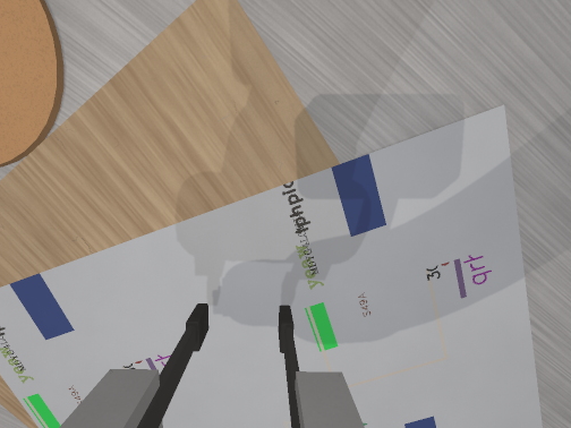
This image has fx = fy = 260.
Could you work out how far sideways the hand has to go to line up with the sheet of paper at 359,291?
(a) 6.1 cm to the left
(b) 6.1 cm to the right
b
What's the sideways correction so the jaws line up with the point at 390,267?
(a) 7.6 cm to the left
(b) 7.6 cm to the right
b
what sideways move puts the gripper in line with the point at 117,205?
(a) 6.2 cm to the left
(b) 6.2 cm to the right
a
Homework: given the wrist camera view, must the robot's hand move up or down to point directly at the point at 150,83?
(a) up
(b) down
a
